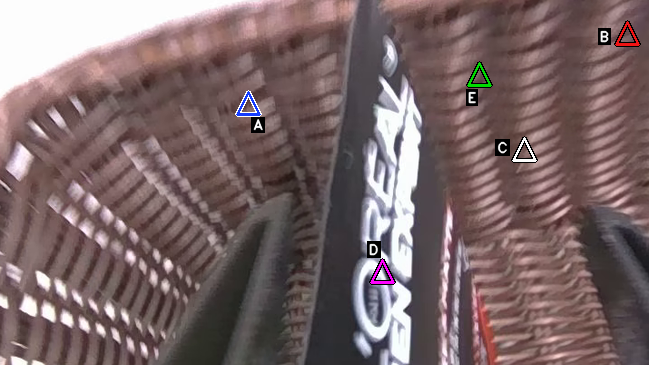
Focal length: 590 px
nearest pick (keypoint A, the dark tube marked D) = The dark tube marked D
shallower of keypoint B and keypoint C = Keypoint B
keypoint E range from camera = 16.7 cm
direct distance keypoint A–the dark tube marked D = 10.2 cm
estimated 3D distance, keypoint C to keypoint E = 3.7 cm
